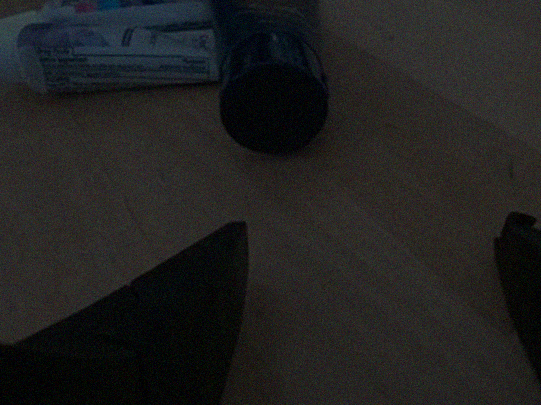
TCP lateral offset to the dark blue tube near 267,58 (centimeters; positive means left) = 2.4
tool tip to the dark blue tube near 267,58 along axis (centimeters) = 3.4
